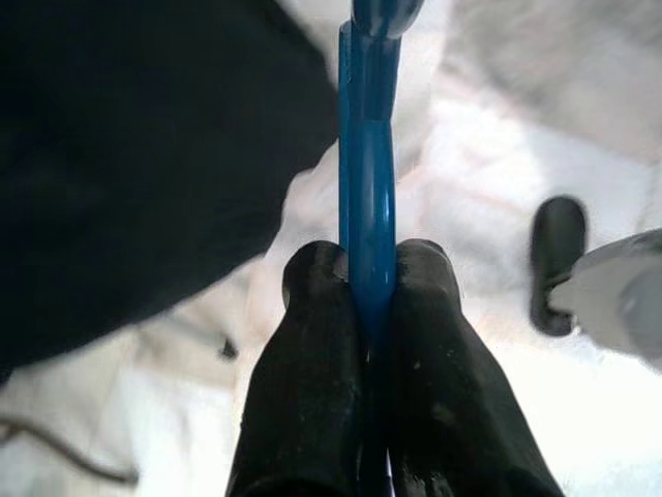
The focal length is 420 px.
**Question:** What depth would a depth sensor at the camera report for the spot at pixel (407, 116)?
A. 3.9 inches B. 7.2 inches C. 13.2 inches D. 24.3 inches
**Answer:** D

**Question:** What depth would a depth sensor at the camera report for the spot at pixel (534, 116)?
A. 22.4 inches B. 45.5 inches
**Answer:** A

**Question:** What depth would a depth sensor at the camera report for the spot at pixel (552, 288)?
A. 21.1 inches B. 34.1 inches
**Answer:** A

